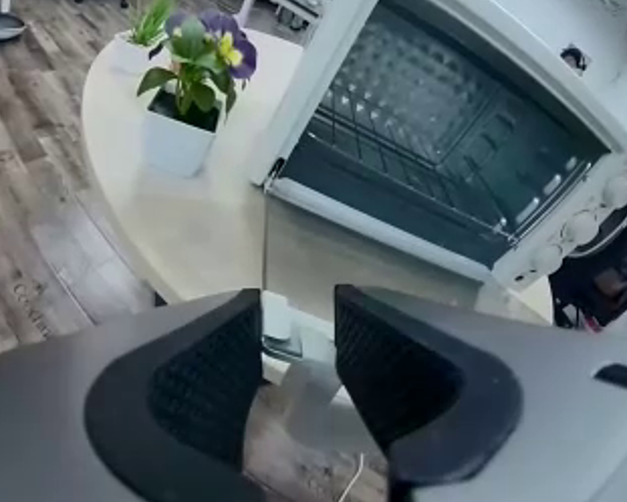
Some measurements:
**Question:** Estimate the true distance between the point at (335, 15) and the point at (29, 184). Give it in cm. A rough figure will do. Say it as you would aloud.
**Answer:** One hundred twenty centimetres.

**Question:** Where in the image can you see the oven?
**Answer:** (460, 119)

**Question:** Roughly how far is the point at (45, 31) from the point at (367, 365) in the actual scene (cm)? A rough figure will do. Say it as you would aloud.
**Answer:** Two hundred thirty-six centimetres.

